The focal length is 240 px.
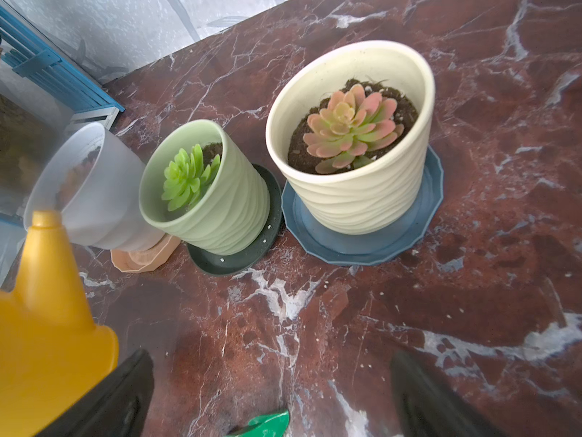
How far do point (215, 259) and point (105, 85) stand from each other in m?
0.668

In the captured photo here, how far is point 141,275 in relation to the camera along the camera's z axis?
1.033 feet

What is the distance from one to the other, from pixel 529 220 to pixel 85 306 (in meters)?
0.332

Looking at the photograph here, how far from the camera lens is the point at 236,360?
0.746 feet

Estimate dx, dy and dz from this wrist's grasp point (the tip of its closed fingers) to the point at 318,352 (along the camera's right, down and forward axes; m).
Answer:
(0.030, 0.052, 0.111)

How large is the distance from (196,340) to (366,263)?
0.187 meters

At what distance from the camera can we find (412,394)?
0.276ft

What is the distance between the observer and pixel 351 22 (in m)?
0.338

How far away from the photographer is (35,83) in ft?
1.670

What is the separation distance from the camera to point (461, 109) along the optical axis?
237 mm

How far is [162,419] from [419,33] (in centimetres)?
46.8

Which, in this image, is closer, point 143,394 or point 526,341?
point 143,394

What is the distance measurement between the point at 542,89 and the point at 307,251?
22.7 cm

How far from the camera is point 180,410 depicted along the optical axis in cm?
22.8

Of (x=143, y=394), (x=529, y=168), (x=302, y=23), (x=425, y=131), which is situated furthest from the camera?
(x=302, y=23)

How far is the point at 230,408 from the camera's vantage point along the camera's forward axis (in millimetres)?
213

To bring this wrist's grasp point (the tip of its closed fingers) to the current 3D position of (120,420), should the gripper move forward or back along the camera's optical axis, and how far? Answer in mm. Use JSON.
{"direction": "back", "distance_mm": 24}

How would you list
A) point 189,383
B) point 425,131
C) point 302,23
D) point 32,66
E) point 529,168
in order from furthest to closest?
point 32,66 → point 302,23 → point 189,383 → point 529,168 → point 425,131

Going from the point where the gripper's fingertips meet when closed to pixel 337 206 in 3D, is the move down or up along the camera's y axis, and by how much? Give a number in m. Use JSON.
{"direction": "up", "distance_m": 0.059}

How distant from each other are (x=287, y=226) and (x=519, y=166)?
185mm

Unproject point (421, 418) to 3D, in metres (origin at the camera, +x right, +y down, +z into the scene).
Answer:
(0.042, 0.060, 0.082)

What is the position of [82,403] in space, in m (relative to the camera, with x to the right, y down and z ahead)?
(-0.056, 0.046, 0.060)

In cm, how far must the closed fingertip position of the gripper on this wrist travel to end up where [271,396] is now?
14.3

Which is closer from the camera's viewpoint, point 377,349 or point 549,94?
point 377,349

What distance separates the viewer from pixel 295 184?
16.7 centimetres

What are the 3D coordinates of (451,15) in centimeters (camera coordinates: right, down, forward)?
(16.9, -20.1, 27.9)
